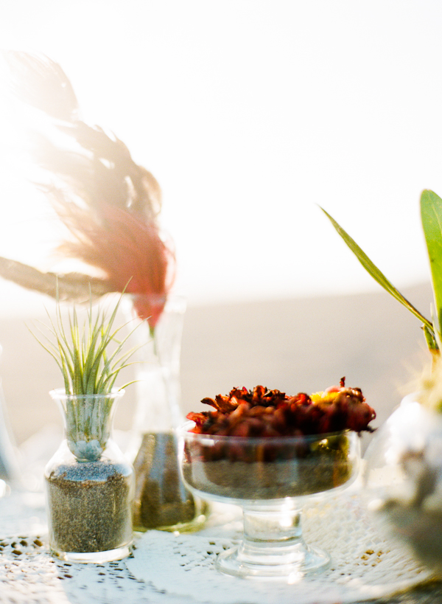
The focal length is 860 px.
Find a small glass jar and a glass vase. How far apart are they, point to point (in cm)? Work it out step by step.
Small glass jar: pixel (88, 483), depth ~ 55.9 cm
Glass vase: pixel (160, 419), depth ~ 63.6 cm
Gap across the image ~ 5.2 cm
Depth gap = 63.6 - 55.9 = 7.7 cm
Distance = sqrt(gap across the image**2 + depth gap**2) = sqrt(5.2**2 + 7.7**2) = 9.3 cm
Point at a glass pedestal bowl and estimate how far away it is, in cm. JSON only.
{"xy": [268, 493], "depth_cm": 51.3}
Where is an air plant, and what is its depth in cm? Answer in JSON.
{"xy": [87, 375], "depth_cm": 58.5}
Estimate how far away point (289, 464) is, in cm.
50.9
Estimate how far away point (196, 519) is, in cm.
63.9
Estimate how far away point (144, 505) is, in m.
0.62
